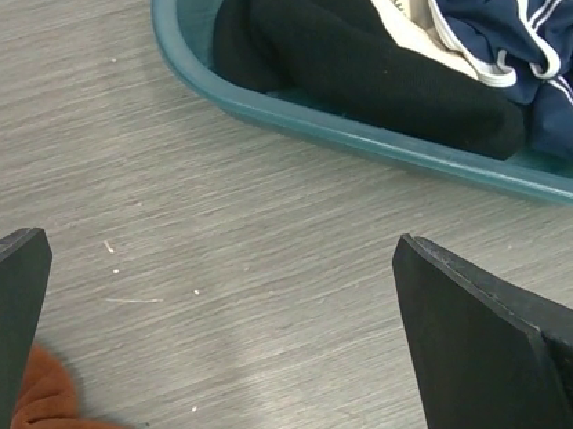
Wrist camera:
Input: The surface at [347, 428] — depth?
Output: 38.7 centimeters
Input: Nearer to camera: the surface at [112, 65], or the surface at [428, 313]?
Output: the surface at [428, 313]
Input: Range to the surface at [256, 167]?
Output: 42.8 centimeters
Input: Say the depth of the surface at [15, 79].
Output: 42.5 centimeters
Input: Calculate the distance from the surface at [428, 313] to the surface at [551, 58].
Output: 35.5 centimeters
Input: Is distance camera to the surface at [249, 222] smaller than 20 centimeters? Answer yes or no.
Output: no
